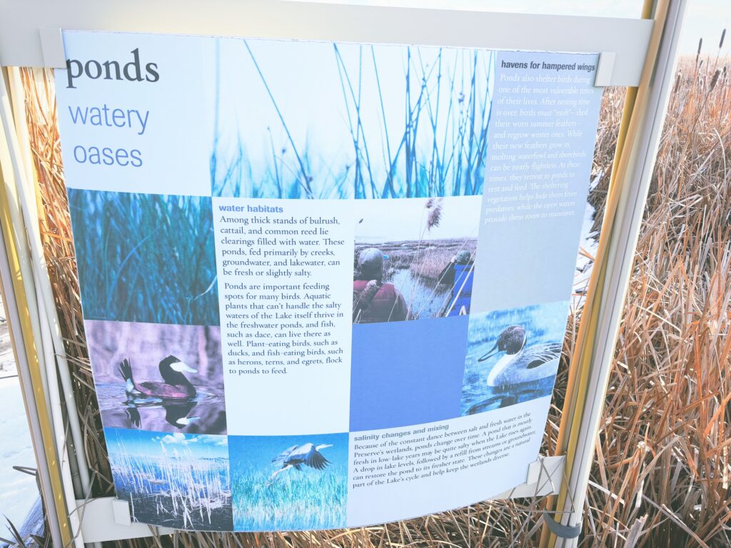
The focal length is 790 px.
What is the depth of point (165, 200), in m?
0.873
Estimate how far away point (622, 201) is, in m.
1.051
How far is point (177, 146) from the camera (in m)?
0.855
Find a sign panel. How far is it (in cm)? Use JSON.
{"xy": [323, 270], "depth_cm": 91.4}
